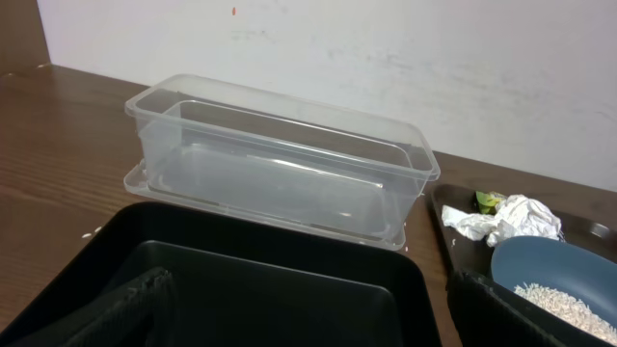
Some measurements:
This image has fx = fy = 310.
Q: Taking the spot at x=395, y=216 as the reference, how far behind it is the spot at x=168, y=66 in depth (centimeters)?
A: 23.6 centimeters
Q: I want to know how far the spot at x=293, y=156 is from the camera. Report lengths in centimeters.
A: 30.9 centimeters
Q: Which is further into the scene, the spot at x=442, y=254 or the spot at x=328, y=330?
A: the spot at x=442, y=254
